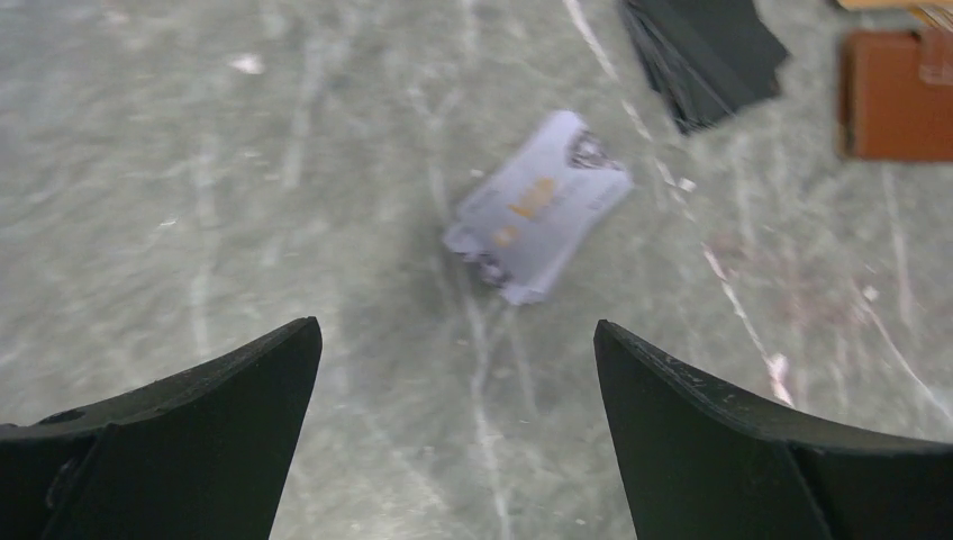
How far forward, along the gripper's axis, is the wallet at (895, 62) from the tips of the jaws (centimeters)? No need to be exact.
~21 centimeters.
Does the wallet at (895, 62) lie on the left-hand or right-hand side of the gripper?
Right.
